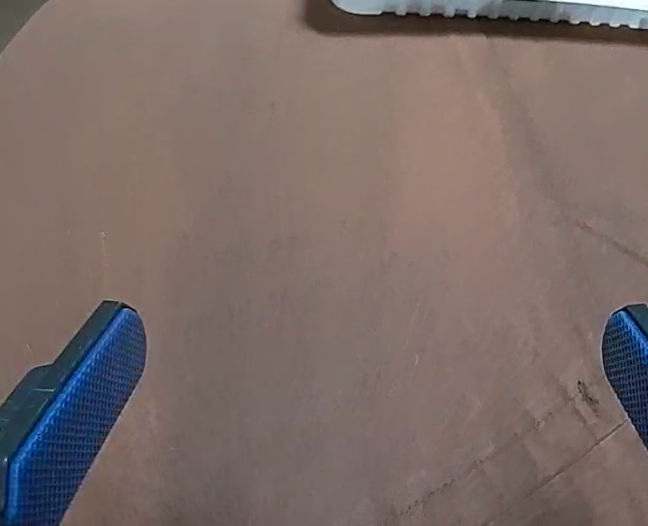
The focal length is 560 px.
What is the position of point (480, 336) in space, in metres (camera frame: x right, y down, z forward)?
(0.058, 0.029, 0.204)

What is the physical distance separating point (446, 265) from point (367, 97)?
0.113m

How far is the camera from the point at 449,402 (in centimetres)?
19.0

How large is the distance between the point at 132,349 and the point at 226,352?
0.333ft

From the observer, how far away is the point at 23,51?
34.0cm

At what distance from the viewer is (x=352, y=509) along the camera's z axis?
173mm

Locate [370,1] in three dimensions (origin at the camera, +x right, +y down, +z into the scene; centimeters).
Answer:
(2.8, -16.3, 32.3)

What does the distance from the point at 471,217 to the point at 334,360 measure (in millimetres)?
88

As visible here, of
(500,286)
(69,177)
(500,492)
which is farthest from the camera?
(69,177)

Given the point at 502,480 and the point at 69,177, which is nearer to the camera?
the point at 502,480

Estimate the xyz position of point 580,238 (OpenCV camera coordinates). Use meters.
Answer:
(0.111, -0.008, 0.226)

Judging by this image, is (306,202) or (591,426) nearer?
(591,426)

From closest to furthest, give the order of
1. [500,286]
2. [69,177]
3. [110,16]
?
[500,286] → [69,177] → [110,16]

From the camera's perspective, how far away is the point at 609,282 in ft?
0.693

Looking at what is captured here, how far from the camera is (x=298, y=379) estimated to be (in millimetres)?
201

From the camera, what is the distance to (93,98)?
0.993 feet

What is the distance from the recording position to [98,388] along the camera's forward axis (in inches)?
3.69

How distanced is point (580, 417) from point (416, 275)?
3.38 inches

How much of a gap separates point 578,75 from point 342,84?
141mm

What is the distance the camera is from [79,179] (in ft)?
0.870

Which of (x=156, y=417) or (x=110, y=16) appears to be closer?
(x=156, y=417)

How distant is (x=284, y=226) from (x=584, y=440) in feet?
0.487

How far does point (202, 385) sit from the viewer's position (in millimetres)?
201
